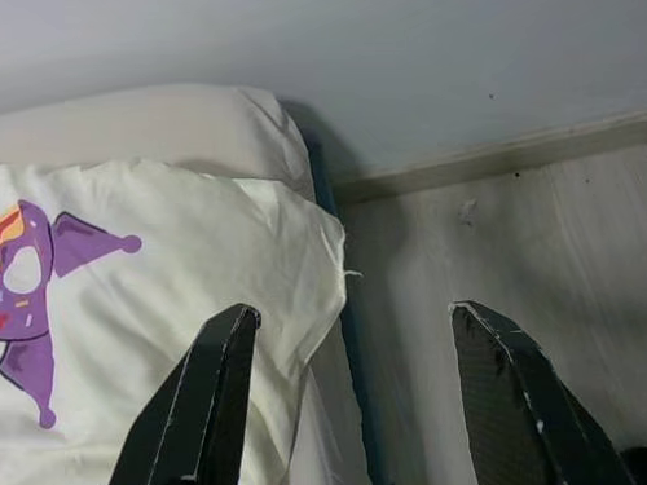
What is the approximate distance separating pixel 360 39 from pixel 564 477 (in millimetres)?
492

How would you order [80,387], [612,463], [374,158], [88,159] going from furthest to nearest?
[374,158] > [88,159] > [80,387] > [612,463]

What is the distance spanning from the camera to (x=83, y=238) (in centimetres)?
30.8

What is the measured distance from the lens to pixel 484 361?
3.78 inches

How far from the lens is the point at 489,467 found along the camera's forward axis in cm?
9.0

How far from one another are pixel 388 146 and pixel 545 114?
0.200 metres

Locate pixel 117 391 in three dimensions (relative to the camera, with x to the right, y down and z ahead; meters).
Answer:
(-0.115, 0.083, 0.291)

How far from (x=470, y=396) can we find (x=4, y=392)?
11.30 inches

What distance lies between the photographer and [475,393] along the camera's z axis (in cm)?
10.0

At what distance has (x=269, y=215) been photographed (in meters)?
0.355

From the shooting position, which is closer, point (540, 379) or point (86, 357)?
point (540, 379)

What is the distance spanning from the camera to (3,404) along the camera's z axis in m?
0.290

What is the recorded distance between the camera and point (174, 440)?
71mm

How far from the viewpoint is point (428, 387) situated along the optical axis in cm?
71.4

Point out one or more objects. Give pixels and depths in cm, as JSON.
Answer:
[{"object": "pillow", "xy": [95, 345], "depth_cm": 29.3}, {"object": "bare floor", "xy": [520, 254], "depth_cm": 76.0}]

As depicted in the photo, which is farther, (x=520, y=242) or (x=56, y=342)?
(x=520, y=242)

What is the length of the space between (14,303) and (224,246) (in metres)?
0.126

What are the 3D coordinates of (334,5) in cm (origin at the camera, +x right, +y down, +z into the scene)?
(0.9, -20.3, 46.5)
